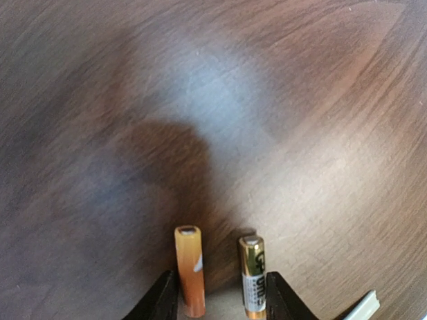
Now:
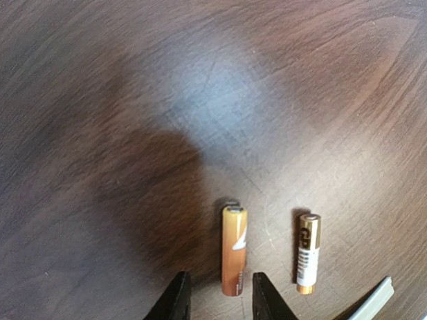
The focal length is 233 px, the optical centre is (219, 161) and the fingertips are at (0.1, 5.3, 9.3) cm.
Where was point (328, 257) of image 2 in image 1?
[296, 276]
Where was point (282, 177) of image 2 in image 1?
[234, 194]
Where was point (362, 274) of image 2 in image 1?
[341, 290]
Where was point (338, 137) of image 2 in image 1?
[303, 146]
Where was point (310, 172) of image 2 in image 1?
[269, 187]
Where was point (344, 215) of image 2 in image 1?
[315, 231]
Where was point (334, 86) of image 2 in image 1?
[298, 86]
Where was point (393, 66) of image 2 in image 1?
[374, 57]
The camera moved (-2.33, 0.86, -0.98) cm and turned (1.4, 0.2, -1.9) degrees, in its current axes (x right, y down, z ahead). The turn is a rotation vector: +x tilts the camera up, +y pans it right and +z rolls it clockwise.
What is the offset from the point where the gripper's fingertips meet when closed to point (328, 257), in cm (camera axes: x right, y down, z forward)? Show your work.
Match in image 1: (296, 276)
Lens distortion: too large to triangulate
Depth by eye ≈ 11.2 cm
Right of the camera ≈ 6.0 cm
Down from the camera ≈ 5.3 cm
Offset = (right, down, depth) - fingertips = (6.0, 5.3, 11.2) - (0.1, 5.3, 9.3) = (5.9, 0.0, 1.9) cm
Is that point where the fingertips would close? no
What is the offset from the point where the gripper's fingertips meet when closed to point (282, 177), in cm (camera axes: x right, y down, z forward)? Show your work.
Match in image 1: (234, 194)
Lens distortion: small
Corrected for the turn = (234, 194) rotated by (-1.4, -0.2, 1.9) degrees = (232, 200)
Shift in x = 232 - 282 = -50 px
Pixels from centre = 232 - 219 = 13 px
Depth = (focal length × move right - pixels from centre × move ahead) / shift = (233 × (-2.33) - 13 × (-0.98)) / (-50) = (-542.89 - (-12.74)) / (-50) = -530.15 / (-50) = 10.6 cm
Right of the camera = (x - centre x) × depth / focal length = (282 - 219) × 10.6 / 233 = 2.9 cm
Down from the camera = (y - centre y) × depth / focal length = (177 - 161) × 10.6 / 233 = 0.7 cm
Offset = (right, down, depth) - fingertips = (2.9, 0.7, 10.6) - (0.1, 5.3, 9.3) = (2.8, -4.6, 1.3) cm
Is that point where the fingertips would close? no
